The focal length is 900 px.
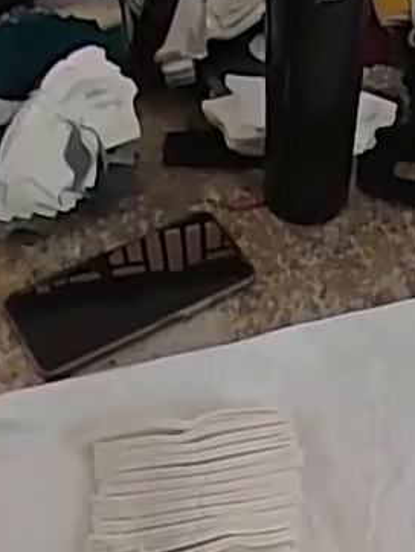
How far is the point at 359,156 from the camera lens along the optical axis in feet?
2.32

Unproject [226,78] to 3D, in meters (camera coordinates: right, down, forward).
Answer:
(0.016, -0.151, 0.712)

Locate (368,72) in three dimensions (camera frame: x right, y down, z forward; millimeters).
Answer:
(127, -159, 715)

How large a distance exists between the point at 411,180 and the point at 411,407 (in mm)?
216

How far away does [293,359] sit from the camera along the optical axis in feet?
1.89

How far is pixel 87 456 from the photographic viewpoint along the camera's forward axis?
0.55 meters

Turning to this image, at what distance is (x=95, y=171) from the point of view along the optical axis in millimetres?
654

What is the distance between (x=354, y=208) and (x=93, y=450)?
276 mm

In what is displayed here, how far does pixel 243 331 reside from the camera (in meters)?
0.62

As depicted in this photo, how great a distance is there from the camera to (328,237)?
67.1 cm

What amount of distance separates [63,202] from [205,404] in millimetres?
184

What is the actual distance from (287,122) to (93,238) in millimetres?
166

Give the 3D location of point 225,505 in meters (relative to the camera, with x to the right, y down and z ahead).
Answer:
(0.010, 0.130, 0.503)

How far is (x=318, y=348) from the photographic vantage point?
0.58 metres

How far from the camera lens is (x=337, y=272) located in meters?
0.65

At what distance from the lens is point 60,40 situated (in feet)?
2.27
